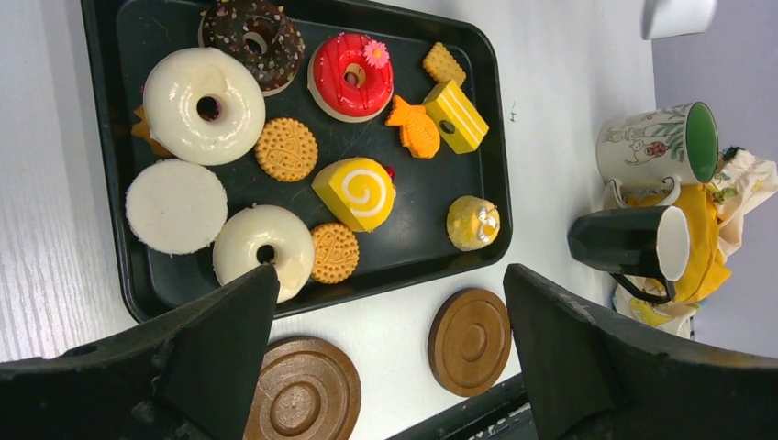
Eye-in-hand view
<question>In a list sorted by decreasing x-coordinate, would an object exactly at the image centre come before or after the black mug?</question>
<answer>after</answer>
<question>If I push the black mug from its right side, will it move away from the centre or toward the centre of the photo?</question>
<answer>toward the centre</answer>
